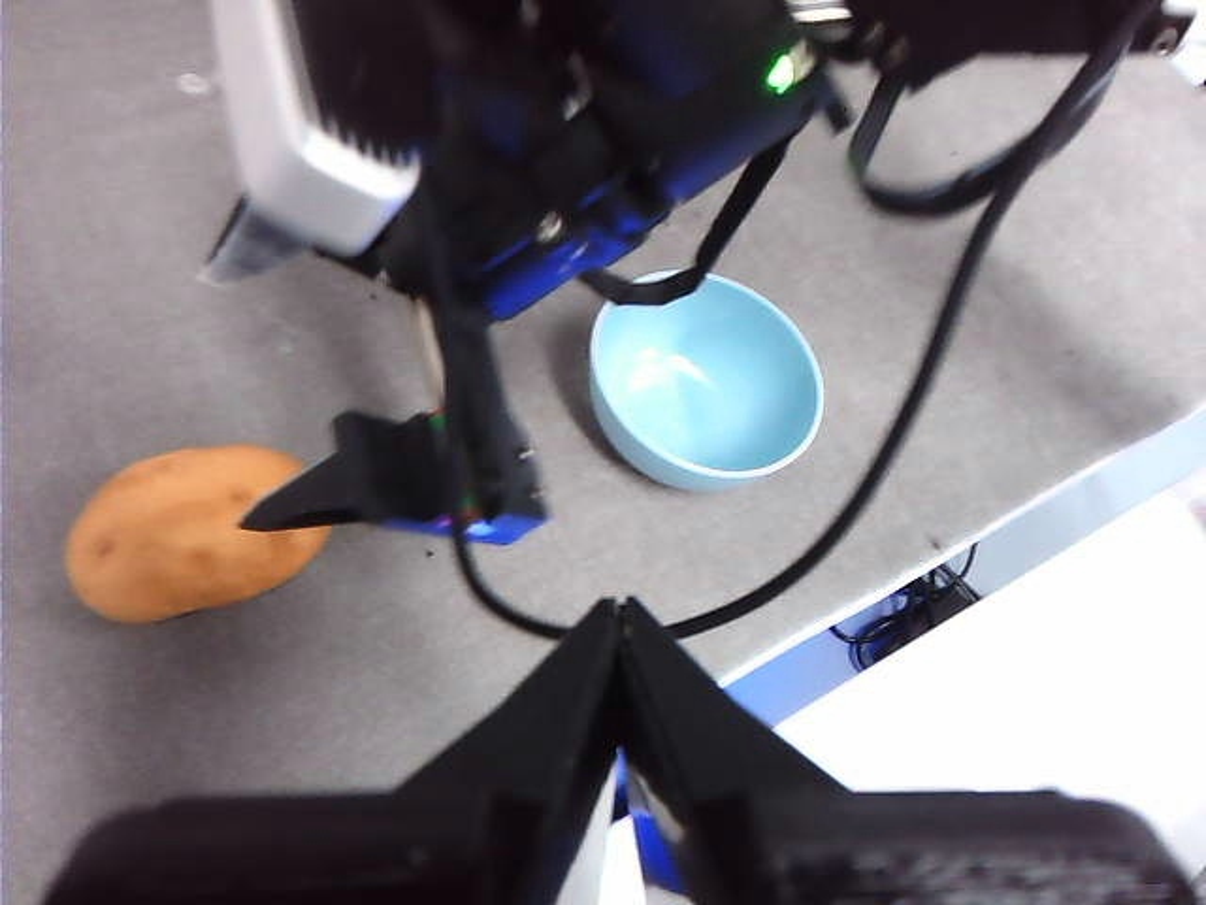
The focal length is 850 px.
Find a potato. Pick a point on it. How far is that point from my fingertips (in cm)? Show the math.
Where the fingertips would meet: at (623, 659), depth ≈ 12.3 cm
Potato: at (161, 547), depth ≈ 31.0 cm
Ahead = object depth - fingertip depth = 31.0 - 12.3 = 18.7 cm
Right of the fingertips ≈ -16.5 cm
Down from the fingertips ≈ 0.4 cm
Total distance = √(ahead² + right² + down²) = √(18.7² + (-16.5)² + 0.4²) = 24.9 cm
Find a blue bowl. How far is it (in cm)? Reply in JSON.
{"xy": [705, 381], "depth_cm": 47.2}
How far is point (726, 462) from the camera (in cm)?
44.1
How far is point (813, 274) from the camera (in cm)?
55.0
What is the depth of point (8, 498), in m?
0.357
